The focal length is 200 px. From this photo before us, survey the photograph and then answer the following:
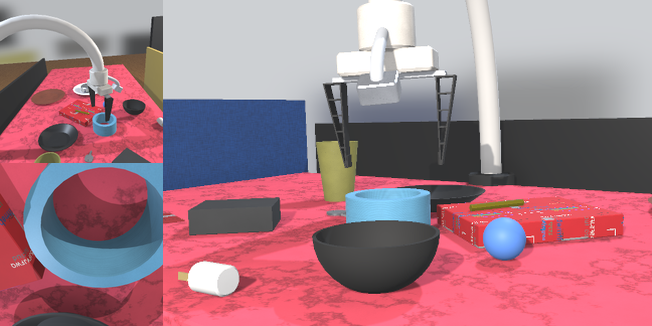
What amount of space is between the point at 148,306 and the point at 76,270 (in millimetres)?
131

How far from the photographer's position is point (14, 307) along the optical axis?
243 millimetres

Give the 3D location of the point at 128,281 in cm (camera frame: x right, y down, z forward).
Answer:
(3.4, 2.7, 14.4)

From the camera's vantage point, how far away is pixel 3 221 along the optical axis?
0.152m

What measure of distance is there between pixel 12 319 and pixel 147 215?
21.2cm

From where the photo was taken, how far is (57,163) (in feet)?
0.329

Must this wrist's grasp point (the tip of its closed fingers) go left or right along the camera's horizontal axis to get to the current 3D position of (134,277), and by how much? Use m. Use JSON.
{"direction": "right", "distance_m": 0.031}

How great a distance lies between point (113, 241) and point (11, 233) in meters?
0.087

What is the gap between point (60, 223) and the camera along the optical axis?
0.560 feet

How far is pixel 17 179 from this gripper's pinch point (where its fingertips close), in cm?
10.5

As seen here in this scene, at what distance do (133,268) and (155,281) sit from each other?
83mm

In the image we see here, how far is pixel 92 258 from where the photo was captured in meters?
0.160

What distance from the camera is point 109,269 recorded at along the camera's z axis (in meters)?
0.148

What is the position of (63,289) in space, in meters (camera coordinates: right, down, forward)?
(-0.020, 0.050, 0.220)

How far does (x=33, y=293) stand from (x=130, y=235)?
12.9 centimetres

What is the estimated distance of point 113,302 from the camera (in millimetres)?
229

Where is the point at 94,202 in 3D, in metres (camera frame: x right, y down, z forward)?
(0.010, -0.034, 0.162)

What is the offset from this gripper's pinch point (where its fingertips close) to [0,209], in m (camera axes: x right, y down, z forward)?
(-0.069, -0.051, 0.047)

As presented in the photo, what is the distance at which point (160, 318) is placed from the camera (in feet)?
0.793

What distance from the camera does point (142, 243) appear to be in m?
0.148

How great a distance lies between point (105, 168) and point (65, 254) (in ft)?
0.230
